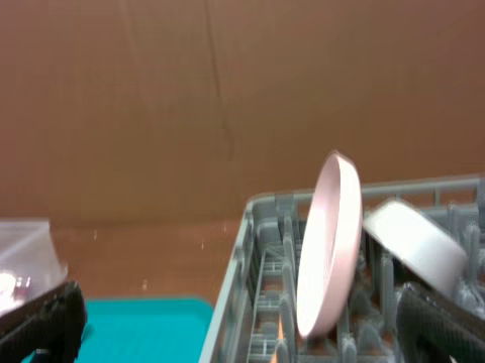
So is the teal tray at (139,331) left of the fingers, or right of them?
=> Left.
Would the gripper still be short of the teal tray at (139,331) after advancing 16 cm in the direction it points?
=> Yes.
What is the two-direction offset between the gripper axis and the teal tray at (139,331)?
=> Left: 13.1 cm, down: 28.4 cm.
